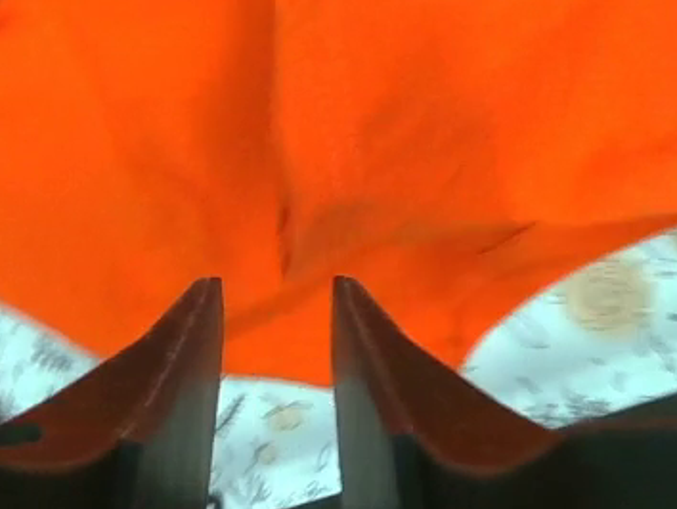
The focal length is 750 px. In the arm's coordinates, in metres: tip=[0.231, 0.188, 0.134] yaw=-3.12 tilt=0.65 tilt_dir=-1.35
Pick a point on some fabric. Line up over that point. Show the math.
Fabric: pixel (429, 16)
Spot straight below the gripper: (328, 183)
Error right in the image ≈ 0.031 m
Error up in the image ≈ 0.054 m
Image right, in the arm's axes = (cos(yaw), sin(yaw)) = (cos(-3.12), sin(-3.12)) = (-1.000, -0.022)
Image up, in the arm's axes = (-sin(yaw), cos(yaw)) = (0.022, -1.000)
Move = error right × image right + error up × image up = 0.031 × (-1.000, -0.022) + 0.054 × (0.022, -1.000) = (-0.030, -0.055) m
Goal = tip + move = (0.231, 0.188) + (-0.030, -0.055) = (0.201, 0.133) m
Length of the move = √((-0.030)² + (-0.055)²) = 0.063 m
Lined up before moving (within 0.02 m)? 0.063 ≥ 0.02, so no
